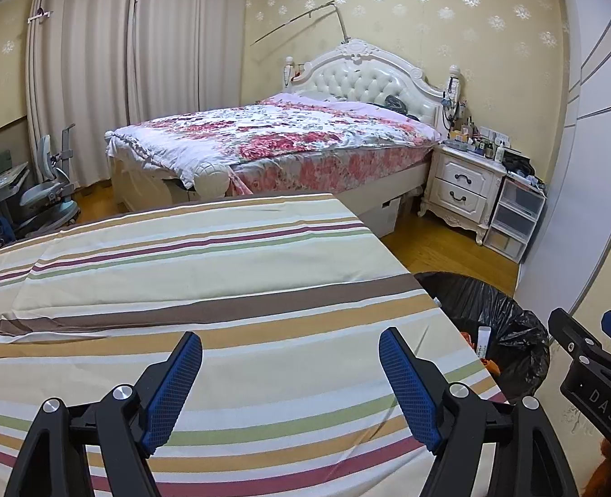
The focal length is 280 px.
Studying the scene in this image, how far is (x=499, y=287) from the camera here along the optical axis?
1.310m

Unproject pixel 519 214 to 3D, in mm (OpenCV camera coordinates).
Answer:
(1431, -250, 1435)

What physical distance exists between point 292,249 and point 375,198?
3.731 feet

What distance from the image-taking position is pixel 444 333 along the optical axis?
9.64 inches

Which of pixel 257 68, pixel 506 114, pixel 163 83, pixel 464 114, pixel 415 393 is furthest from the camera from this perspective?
pixel 257 68

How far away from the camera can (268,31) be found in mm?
2526

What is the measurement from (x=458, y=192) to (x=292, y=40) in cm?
243.5

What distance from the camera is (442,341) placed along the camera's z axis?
9.31 inches

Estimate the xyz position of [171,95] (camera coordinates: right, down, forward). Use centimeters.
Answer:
(-138.9, -166.4, 238.4)

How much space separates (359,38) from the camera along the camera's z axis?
2.035 m

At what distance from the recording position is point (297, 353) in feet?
0.737

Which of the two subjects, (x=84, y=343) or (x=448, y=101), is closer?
(x=84, y=343)

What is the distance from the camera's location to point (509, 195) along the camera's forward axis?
146.1 cm

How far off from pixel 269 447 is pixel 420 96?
242.1 centimetres

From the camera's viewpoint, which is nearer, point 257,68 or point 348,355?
point 348,355

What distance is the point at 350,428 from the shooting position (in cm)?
16.8

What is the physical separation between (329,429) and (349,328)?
102 millimetres

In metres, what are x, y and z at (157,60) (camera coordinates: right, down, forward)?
(-1.475, -1.969, 2.056)

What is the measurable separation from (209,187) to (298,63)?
2.736m

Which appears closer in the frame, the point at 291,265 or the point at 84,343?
the point at 84,343

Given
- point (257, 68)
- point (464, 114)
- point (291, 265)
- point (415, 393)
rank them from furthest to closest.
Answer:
point (257, 68) > point (464, 114) > point (291, 265) > point (415, 393)

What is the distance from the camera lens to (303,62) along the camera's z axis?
2.551 m
